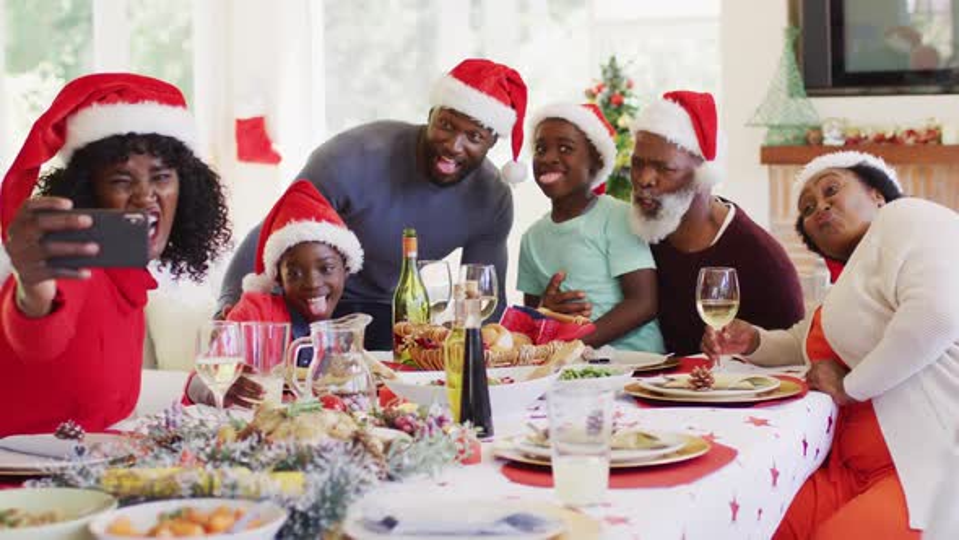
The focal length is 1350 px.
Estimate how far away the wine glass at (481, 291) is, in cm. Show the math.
Edge pixels: (481, 264), (481, 321)
Real span ~ 10.9 cm
Span in the image = 321 - 264 = 57 px
Distance from the camera = focal length * real span / span in the image = 1350 * 10.9 / 57 = 258.2 cm
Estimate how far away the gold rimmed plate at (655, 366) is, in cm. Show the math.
Edge pixels: (634, 373), (680, 358)
Real span ~ 9.1 cm
Span in the image = sqrt((680 - 634)**2 + (373 - 358)**2) = 48 px
Distance from the camera = focal length * real span / span in the image = 1350 * 9.1 / 48 = 255.9 cm
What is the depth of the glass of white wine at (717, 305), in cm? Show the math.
Edge pixels: (717, 266), (717, 335)
Real span ~ 12.5 cm
Span in the image = 335 - 266 = 69 px
Distance from the camera = focal length * real span / span in the image = 1350 * 12.5 / 69 = 244.6 cm
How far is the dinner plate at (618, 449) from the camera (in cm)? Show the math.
Edge pixels: (510, 445), (684, 445)
Real span ~ 21.1 cm
Span in the image = 684 - 510 = 174 px
Distance from the camera = focal length * real span / span in the image = 1350 * 21.1 / 174 = 163.7 cm
